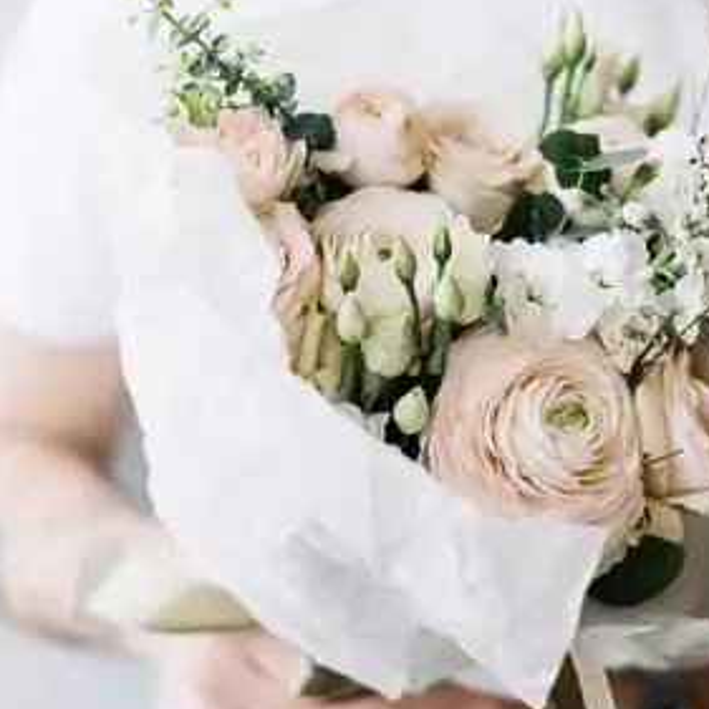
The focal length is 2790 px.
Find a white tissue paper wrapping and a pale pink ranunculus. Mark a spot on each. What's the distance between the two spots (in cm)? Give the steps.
White tissue paper wrapping: pixel (374, 503), depth ≈ 98.8 cm
Pale pink ranunculus: pixel (538, 432), depth ≈ 100.4 cm
Gap in the image plane ≈ 6.3 cm
Depth gap = 100.4 − 98.8 = 1.6 cm
Straight-line distance = √(gap in the image plane² + depth gap²) = √(6.3² + 1.6²) = 6.5 cm
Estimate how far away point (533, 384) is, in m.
1.013
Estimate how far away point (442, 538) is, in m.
0.990
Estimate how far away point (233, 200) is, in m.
0.999
